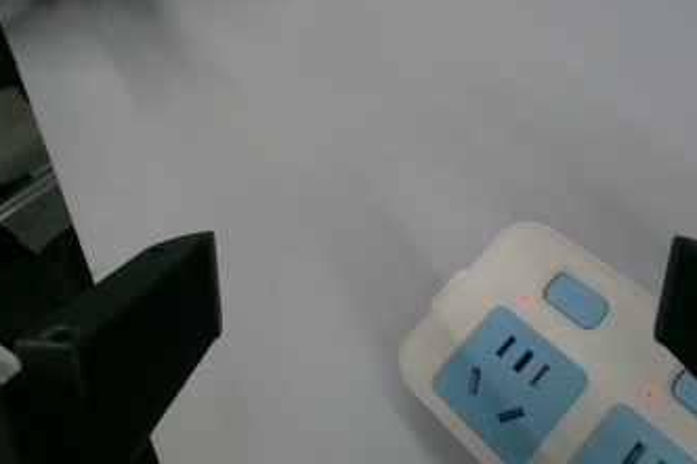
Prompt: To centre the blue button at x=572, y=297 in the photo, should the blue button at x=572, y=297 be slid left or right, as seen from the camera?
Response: Left

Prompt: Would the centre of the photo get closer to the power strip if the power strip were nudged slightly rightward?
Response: No

